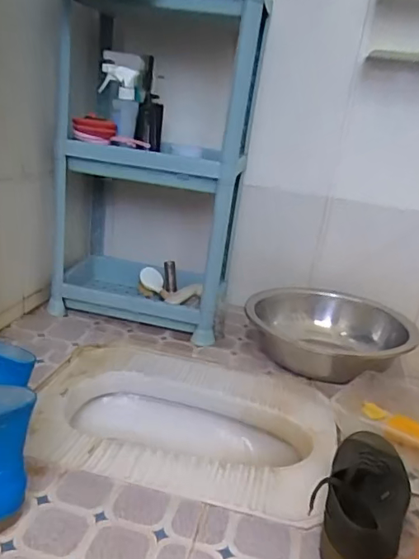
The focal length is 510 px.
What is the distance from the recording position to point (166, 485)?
0.653 metres

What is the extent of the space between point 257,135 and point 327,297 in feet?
1.255

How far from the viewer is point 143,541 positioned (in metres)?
0.559

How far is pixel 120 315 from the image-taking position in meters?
1.110

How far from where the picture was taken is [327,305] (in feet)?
3.765

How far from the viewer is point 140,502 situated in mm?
612

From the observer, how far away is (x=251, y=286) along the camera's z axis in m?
1.263

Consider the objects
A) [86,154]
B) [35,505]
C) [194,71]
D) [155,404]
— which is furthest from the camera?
[194,71]

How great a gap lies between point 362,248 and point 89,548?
0.960 metres

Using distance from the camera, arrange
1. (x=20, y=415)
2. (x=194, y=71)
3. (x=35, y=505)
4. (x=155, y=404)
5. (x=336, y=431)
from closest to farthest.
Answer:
(x=20, y=415) → (x=35, y=505) → (x=336, y=431) → (x=155, y=404) → (x=194, y=71)

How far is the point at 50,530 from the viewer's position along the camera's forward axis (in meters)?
0.559

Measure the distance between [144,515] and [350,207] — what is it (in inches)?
32.94

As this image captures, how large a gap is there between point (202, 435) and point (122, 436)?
14.3cm

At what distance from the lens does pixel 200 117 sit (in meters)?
1.182

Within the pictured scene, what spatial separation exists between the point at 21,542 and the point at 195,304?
64.9 cm

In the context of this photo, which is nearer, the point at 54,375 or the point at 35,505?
the point at 35,505

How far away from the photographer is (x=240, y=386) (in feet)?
3.041

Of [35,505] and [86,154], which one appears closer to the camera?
[35,505]

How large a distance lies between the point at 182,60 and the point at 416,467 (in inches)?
35.28

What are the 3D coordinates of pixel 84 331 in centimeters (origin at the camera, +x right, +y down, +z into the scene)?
(-26.5, 11.0, 106.6)

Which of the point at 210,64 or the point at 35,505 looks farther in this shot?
the point at 210,64

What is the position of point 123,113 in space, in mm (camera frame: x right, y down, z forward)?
(-191, -365, 1144)

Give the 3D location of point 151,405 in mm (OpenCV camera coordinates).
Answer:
(-107, 232, 928)
